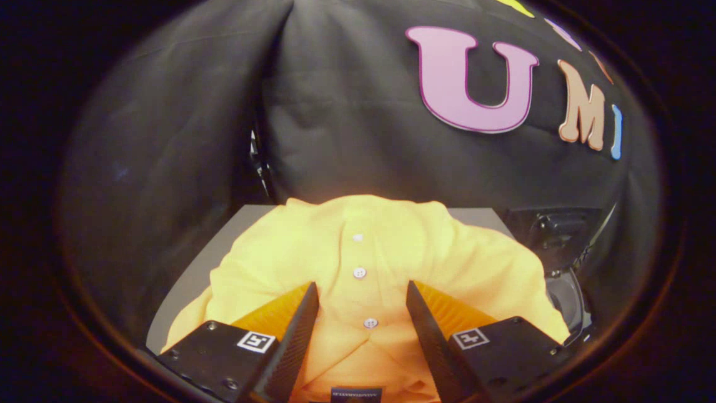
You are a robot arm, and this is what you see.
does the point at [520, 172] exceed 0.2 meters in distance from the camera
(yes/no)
yes
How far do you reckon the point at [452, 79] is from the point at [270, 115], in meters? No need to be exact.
~0.42 meters
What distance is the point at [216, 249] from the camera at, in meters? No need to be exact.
~0.21 meters
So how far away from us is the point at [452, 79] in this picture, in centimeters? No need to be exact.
~33 centimeters
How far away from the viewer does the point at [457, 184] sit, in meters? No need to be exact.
~0.47 meters
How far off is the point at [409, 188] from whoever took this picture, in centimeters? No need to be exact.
~49 centimeters
